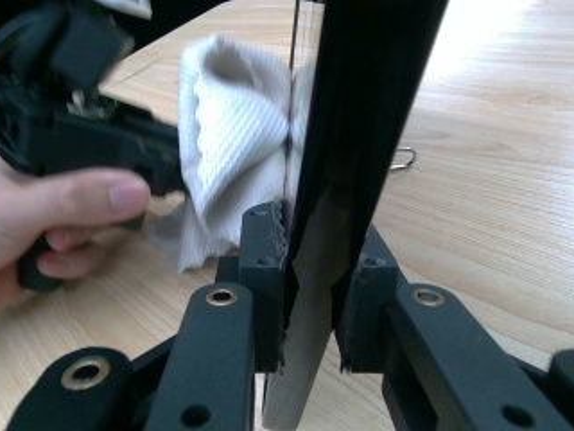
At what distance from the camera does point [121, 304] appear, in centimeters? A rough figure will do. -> Roughly 22 centimeters.
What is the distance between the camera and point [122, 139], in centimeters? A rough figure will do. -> Estimated at 17 centimeters.
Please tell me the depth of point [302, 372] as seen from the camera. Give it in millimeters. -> That's 94 millimeters.
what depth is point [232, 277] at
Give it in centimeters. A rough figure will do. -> Roughly 9 centimeters from the viewpoint.
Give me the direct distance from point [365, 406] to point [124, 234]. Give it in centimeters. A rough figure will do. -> Looks like 19 centimeters.
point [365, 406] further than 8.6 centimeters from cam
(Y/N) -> Y
